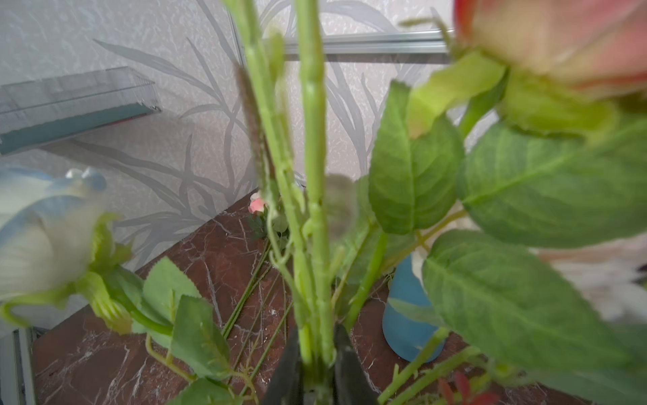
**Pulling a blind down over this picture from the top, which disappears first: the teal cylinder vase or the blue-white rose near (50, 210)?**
the blue-white rose

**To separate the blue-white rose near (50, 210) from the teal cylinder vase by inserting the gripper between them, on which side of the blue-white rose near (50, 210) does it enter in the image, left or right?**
right

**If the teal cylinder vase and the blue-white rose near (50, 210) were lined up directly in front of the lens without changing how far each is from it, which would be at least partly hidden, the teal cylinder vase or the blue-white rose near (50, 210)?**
the teal cylinder vase

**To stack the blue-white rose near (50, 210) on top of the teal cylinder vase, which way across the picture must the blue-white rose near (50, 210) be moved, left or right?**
right

